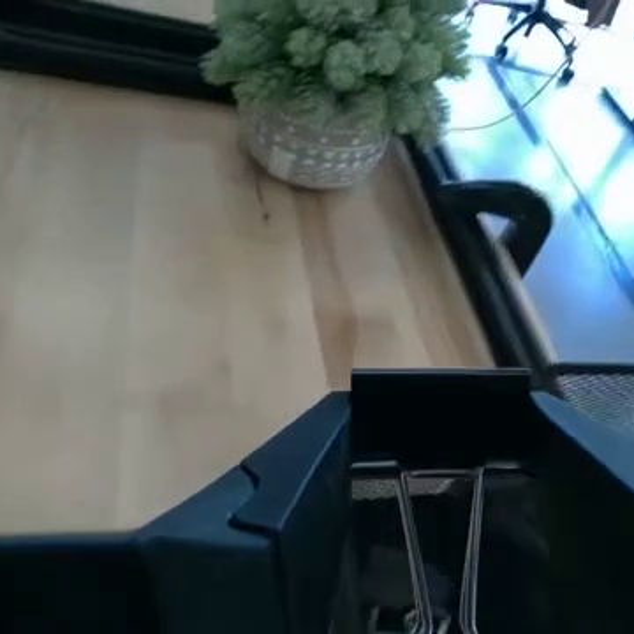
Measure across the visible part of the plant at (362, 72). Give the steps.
Physical span ≈ 14.2 cm
Edges: (205, 72), (467, 72)
Span in pixels = 467 − 205 = 262 px
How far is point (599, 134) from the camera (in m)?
2.767
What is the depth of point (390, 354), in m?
0.294
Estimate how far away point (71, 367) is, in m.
0.235
